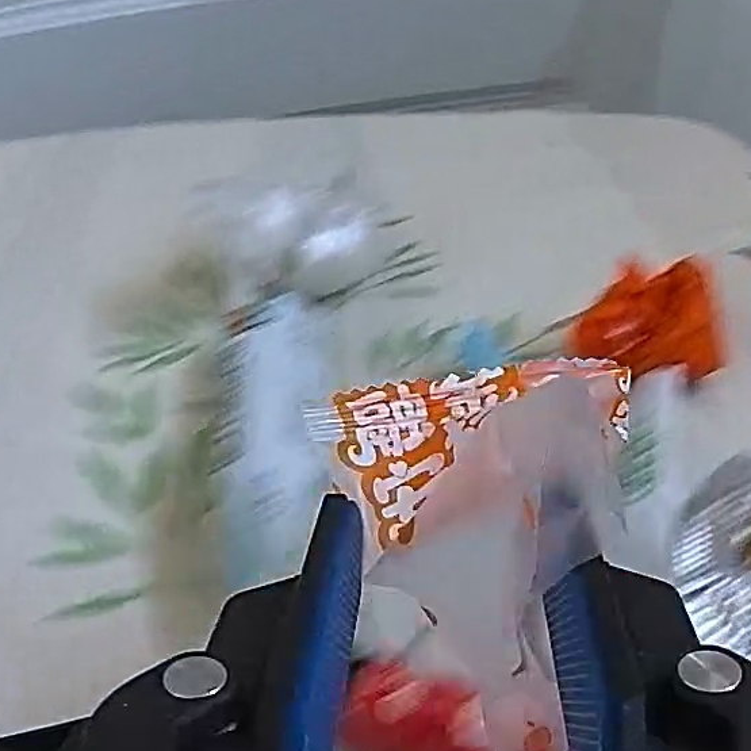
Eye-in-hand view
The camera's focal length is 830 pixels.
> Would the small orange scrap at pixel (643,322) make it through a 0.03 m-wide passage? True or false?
false
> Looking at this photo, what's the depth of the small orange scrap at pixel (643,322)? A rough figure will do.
That's 27 cm.
